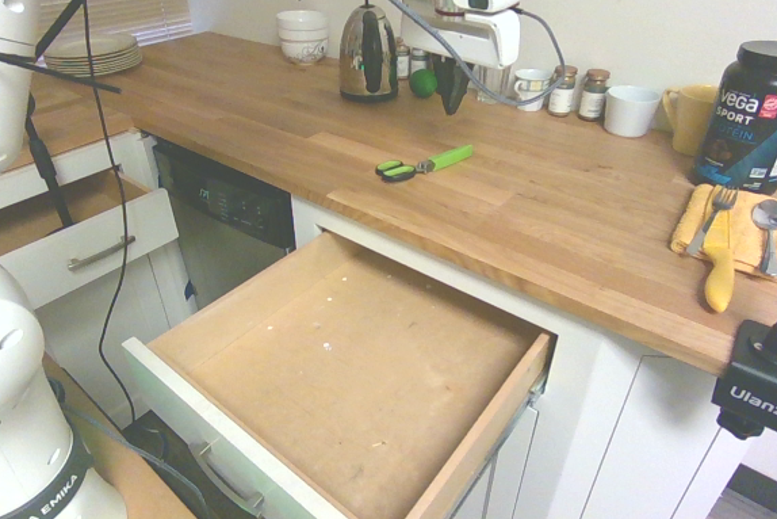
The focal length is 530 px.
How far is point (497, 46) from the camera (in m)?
0.73
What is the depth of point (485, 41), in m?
0.74
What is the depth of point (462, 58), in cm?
79.0
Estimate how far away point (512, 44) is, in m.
0.72
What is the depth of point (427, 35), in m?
0.81
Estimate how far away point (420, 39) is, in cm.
82.3
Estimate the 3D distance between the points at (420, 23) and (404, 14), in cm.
3.4
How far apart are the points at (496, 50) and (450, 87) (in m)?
0.11
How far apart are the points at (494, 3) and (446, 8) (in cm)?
8.1
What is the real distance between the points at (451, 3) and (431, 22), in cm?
7.3
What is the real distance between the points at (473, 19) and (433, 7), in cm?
7.1
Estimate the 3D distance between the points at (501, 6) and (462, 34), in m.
0.08
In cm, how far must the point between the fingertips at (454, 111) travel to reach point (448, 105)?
1.8
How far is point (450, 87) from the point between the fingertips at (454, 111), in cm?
4.6
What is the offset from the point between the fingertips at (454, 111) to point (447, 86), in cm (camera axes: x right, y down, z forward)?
-1.5, -3.5, -2.8
